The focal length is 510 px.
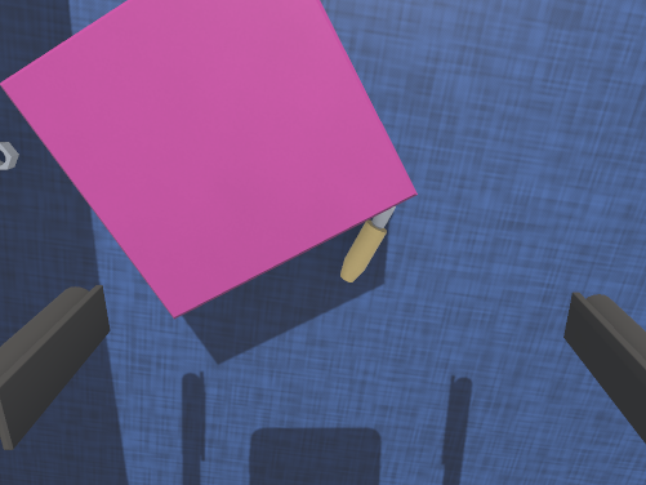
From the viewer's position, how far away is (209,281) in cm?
14.8

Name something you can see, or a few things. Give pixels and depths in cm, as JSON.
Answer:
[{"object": "plug", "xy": [365, 247], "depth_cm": 19.8}, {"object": "box", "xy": [214, 121], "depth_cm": 13.2}]

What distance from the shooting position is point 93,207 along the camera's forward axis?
5.54 inches

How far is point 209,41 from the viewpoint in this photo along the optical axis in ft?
0.410

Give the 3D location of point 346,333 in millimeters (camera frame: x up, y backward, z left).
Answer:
(-40, -222, -10)

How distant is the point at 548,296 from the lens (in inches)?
8.39

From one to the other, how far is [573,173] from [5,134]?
8.52 inches

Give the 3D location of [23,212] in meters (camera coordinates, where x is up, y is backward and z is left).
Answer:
(0.012, -0.207, 0.118)

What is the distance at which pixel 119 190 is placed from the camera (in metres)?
0.139

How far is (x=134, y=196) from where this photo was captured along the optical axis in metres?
0.139

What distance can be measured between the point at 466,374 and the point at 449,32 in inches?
5.65

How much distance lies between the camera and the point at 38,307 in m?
0.222

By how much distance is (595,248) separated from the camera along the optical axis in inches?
8.07
